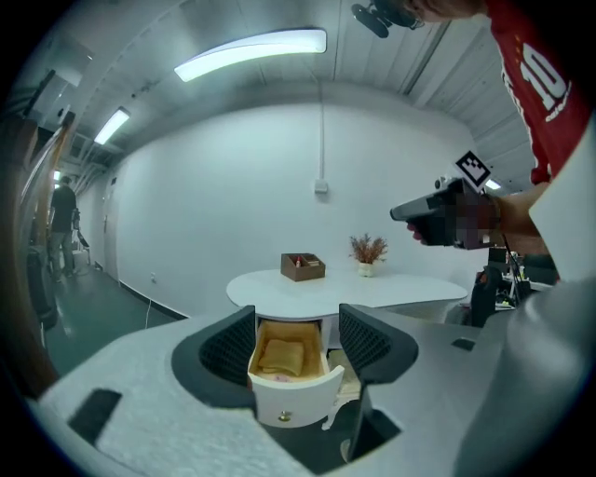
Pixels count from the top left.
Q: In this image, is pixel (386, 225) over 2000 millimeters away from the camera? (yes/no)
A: no
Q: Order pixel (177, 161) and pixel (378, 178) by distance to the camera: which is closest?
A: pixel (378, 178)
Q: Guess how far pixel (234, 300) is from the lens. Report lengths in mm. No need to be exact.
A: 422
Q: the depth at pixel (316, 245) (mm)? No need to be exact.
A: 985
